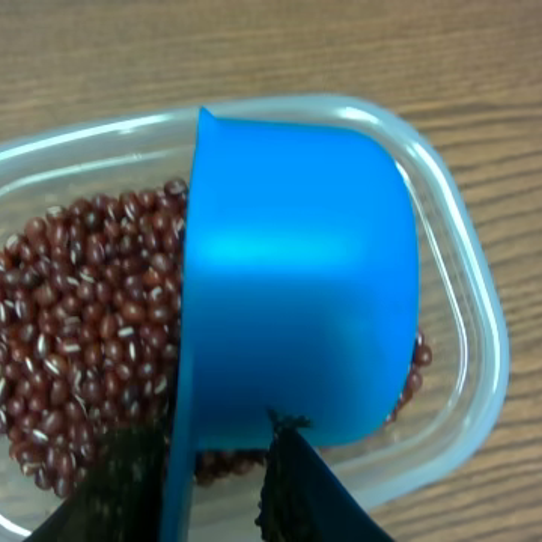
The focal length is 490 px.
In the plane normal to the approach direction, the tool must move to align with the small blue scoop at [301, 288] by 2 centimetres right and 3 centimetres up.
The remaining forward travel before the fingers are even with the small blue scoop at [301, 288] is 1 centimetre.
